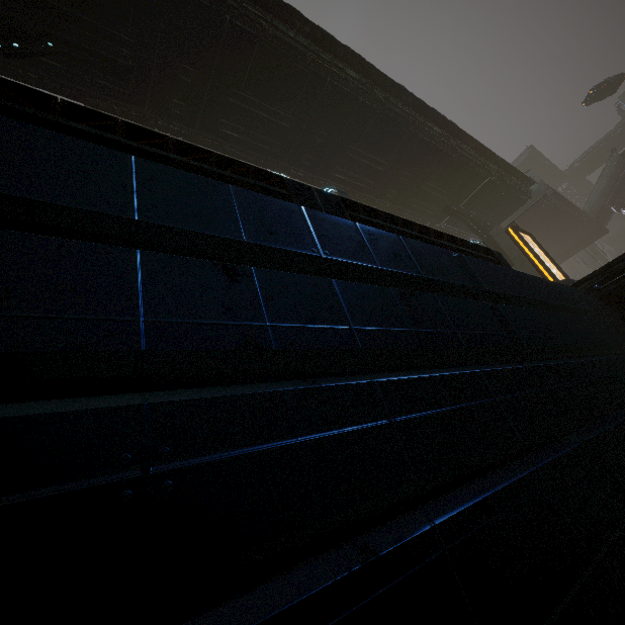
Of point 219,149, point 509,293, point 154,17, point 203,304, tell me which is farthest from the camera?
point 219,149

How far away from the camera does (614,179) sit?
116 feet

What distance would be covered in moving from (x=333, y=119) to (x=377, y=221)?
11492 mm

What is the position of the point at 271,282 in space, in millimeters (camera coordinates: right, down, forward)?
(-303, -218, 2375)

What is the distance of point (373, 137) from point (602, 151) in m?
56.8

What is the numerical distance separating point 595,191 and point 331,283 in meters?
48.1

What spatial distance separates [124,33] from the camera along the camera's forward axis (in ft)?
33.4

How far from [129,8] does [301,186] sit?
10.3 metres

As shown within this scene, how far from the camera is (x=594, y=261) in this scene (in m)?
48.7

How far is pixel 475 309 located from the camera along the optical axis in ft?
13.3

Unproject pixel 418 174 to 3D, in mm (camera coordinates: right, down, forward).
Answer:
(6057, -7935, 18737)

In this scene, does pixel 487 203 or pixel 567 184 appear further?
pixel 567 184

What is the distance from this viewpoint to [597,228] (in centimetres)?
3821

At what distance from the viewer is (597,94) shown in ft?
103

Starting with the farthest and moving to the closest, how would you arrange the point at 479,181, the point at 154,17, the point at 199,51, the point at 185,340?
the point at 479,181, the point at 199,51, the point at 154,17, the point at 185,340

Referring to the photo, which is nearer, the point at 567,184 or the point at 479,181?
the point at 479,181

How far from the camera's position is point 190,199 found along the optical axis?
2.44 m

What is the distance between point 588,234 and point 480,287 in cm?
4658

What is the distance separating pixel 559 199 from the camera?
32246 millimetres

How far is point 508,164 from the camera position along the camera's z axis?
21413 mm

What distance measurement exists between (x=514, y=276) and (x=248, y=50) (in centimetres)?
1183

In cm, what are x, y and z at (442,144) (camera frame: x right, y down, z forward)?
(692, -899, 1743)

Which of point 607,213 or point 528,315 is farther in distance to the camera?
point 607,213
